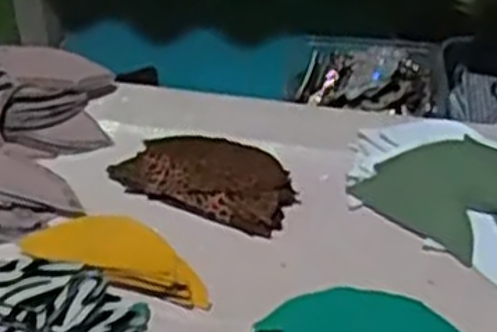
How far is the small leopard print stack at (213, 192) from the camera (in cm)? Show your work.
Endpoints: (108, 167), (281, 228)
True size ≈ 14.4 cm
Size in pixels = √((281 - 108)² + (228 - 167)²) = 183 px
Focal length ≈ 960 px
Depth = focal length · true size / size in pixels = 960 · 14.4 / 183 = 75.5 cm
